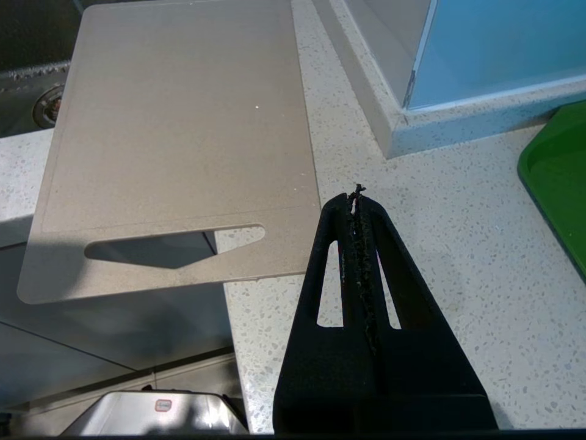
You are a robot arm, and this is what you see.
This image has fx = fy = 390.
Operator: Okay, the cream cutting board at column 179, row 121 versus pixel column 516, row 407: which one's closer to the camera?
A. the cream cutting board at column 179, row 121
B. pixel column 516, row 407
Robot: B
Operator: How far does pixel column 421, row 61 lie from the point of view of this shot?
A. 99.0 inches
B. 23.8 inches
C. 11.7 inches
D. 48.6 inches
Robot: C
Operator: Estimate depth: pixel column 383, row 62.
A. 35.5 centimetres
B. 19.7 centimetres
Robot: A
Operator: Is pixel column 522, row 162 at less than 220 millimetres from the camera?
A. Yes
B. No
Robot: B
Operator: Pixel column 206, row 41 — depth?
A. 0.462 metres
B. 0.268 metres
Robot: A
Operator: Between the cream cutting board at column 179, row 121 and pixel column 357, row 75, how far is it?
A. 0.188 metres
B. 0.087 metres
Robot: A
